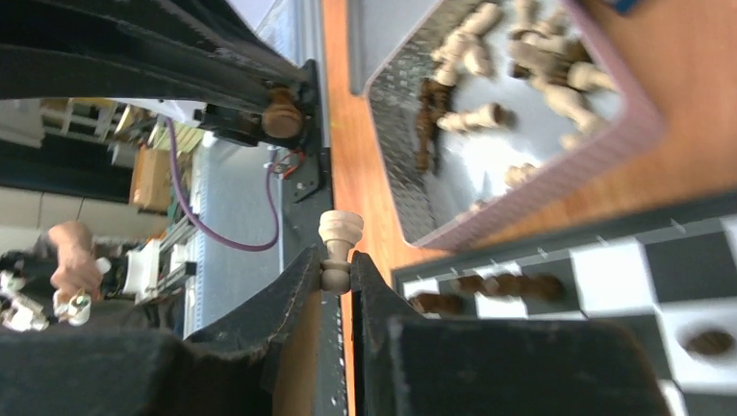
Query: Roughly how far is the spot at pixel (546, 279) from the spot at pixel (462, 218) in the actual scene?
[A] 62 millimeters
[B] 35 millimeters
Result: A
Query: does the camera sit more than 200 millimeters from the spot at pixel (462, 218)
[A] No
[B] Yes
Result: B
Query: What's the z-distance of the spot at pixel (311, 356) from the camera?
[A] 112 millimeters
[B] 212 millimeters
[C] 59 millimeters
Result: A
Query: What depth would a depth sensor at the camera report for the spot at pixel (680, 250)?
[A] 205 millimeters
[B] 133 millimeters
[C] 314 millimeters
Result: A
